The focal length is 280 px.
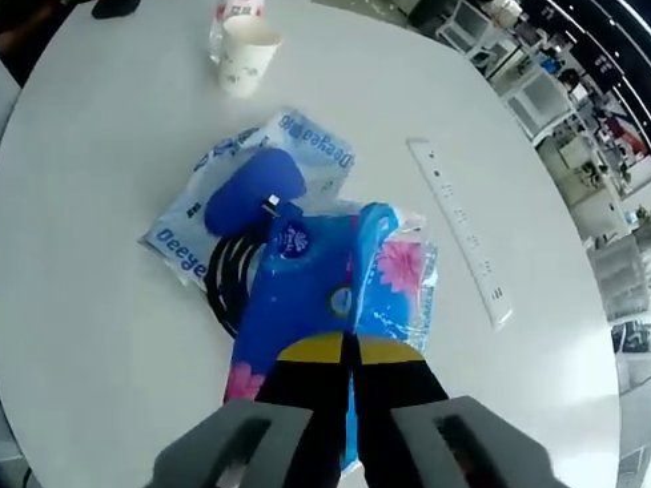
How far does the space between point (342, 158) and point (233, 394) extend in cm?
24.1

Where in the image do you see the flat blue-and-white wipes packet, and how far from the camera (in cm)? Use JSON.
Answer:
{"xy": [192, 216], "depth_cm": 21.8}

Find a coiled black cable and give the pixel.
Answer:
(229,283)

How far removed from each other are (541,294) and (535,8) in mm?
3644

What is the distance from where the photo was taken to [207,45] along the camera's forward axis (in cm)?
30.7

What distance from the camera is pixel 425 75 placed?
1.701ft

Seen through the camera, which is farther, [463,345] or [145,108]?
[463,345]

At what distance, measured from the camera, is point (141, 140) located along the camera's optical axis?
229 mm

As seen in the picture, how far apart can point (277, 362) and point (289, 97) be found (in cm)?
33.0

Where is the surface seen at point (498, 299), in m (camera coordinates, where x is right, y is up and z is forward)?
(0.239, -0.086, 0.338)

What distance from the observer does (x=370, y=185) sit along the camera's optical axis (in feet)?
1.056

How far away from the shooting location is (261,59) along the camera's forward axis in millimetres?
244

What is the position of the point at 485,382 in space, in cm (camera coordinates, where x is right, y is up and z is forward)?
(19.0, -17.8, 27.7)

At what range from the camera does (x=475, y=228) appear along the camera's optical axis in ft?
1.224

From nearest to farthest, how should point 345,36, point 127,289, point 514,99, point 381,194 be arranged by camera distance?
point 127,289, point 381,194, point 345,36, point 514,99

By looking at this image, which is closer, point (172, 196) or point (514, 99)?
point (172, 196)

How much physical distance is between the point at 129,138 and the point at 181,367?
221mm

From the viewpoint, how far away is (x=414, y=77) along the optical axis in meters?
0.490

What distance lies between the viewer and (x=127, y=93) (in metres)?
0.235
